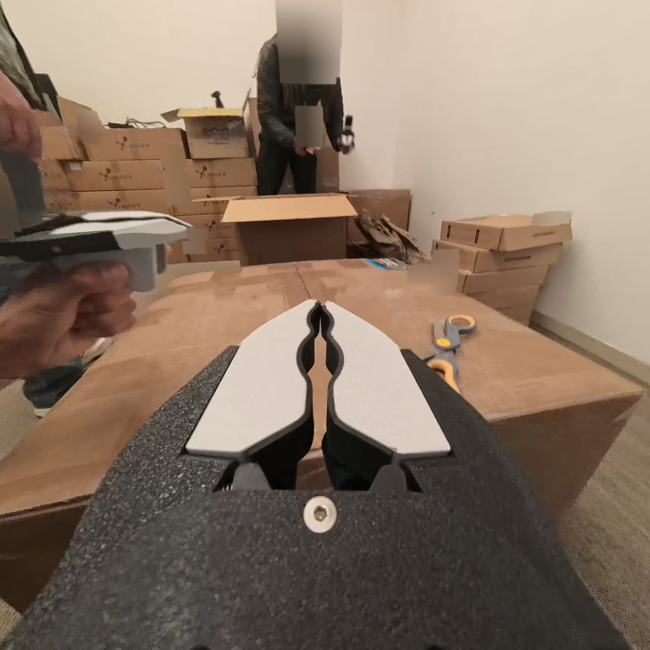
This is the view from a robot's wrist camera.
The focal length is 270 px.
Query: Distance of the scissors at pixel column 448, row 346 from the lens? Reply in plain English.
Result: Approximately 35.3 centimeters.
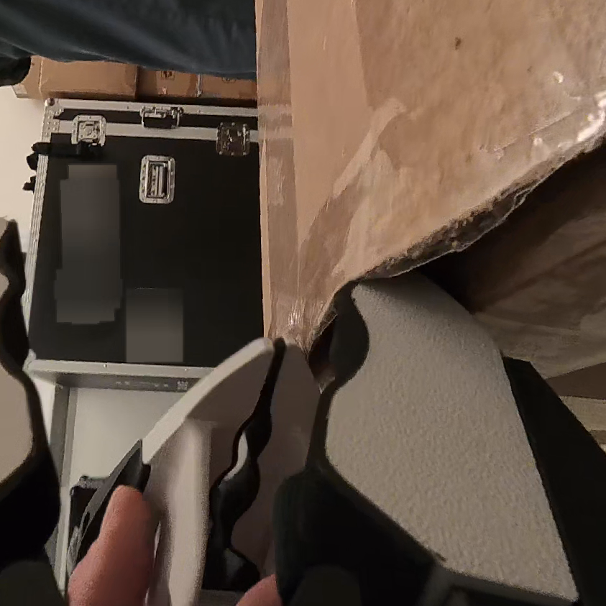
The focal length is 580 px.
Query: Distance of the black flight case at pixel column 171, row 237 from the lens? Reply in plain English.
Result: Approximately 173.1 centimeters.
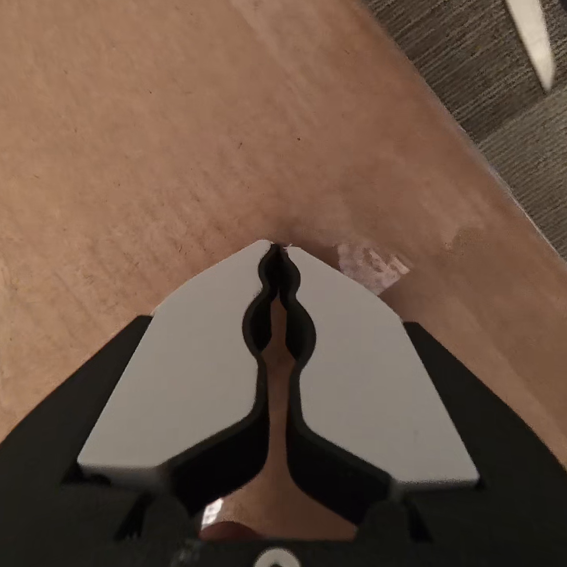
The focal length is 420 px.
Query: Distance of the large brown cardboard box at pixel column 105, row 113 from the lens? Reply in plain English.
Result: Approximately 14.8 centimeters.
